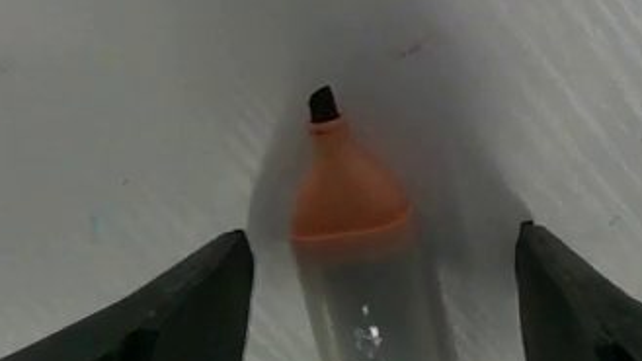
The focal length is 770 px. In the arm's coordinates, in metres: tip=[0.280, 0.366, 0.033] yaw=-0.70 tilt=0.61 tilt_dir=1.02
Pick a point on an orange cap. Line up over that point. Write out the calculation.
Orange cap: pixel (352, 201)
Spot straight below the gripper: (382, 243)
Error right in the image ≈ -0.003 m
Error up in the image ≈ 0.012 m
Image right, in the arm's axes = (cos(yaw), sin(yaw)) = (cos(-0.70), sin(-0.70)) = (0.765, -0.644)
Image up, in the arm's axes = (-sin(yaw), cos(yaw)) = (0.644, 0.765)
Move = error right × image right + error up × image up = -0.003 × (0.765, -0.644) + 0.012 × (0.644, 0.765) = (0.005, 0.011) m
Goal = tip + move = (0.280, 0.366) + (0.005, 0.011) = (0.285, 0.377) m
Distance to move = √(0.005² + 0.011²) = 0.012 m
Already lined up (within 0.02 m)? 0.012 < 0.02, so yes
